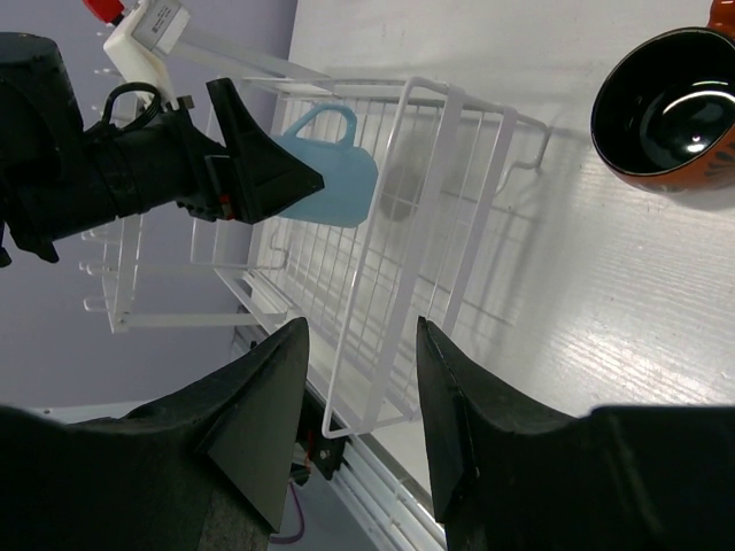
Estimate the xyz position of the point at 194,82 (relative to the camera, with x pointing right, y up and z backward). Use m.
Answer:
(-0.282, 0.296, -0.693)

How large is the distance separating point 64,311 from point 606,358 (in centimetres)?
74.0

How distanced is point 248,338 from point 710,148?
731mm

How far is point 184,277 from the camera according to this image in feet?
2.54

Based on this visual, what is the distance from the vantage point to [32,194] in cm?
26.7

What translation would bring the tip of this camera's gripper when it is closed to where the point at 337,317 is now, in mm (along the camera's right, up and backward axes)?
(-45, -38, -426)

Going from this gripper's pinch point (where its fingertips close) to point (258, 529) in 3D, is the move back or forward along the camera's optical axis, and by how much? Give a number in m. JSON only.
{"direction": "back", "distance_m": 0.059}

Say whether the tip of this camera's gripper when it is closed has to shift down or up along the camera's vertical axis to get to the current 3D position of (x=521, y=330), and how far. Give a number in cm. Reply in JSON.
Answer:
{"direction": "down", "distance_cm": 2.7}

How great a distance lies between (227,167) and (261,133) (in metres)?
0.04

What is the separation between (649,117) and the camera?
26.3 cm

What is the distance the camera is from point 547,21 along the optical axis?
0.35 meters

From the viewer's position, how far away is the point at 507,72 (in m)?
0.38

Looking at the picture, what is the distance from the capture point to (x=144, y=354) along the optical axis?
77.2cm

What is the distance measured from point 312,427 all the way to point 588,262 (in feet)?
1.35

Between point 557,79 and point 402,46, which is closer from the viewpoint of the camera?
point 557,79

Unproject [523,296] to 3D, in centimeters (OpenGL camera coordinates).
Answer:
(11.7, -1.9, -35.8)

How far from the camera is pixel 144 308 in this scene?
74.9 centimetres

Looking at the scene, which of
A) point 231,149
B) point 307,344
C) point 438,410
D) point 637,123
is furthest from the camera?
point 231,149

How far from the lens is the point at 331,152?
1.336ft

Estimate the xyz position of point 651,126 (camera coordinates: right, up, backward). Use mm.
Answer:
(163, 86, -264)

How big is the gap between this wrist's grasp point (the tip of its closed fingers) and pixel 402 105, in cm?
17.0

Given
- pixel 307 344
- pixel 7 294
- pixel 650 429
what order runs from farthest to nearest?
pixel 7 294 > pixel 307 344 > pixel 650 429

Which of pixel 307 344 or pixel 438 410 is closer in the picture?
pixel 438 410

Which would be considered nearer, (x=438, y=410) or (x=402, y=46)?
(x=438, y=410)

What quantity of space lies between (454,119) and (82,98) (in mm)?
582

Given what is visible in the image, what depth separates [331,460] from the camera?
0.55 metres

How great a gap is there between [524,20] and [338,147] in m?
0.19
